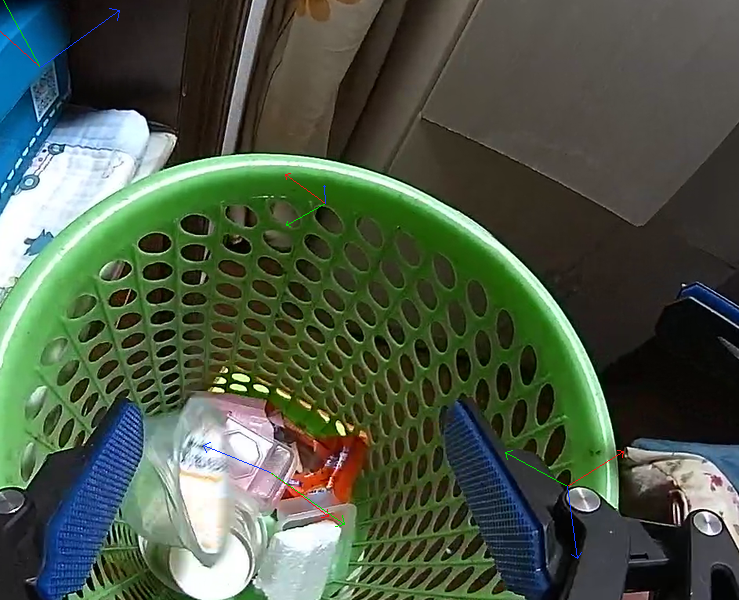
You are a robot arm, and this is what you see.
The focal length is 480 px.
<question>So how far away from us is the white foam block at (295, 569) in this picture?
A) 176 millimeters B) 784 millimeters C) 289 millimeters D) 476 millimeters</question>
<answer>C)</answer>
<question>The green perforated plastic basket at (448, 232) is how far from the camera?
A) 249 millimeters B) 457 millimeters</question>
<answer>A)</answer>
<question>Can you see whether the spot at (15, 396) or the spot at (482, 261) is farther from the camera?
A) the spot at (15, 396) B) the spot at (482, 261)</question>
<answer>B)</answer>
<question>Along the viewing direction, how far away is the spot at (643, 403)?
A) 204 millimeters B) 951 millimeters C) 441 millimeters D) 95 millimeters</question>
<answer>B)</answer>
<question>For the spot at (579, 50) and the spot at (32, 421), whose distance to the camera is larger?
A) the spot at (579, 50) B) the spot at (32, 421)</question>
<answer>A)</answer>
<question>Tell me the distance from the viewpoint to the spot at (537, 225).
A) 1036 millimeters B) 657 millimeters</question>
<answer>B)</answer>
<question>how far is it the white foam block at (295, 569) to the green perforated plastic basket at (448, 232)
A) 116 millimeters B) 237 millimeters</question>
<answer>B)</answer>
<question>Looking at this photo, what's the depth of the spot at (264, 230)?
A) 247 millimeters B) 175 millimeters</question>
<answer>A)</answer>
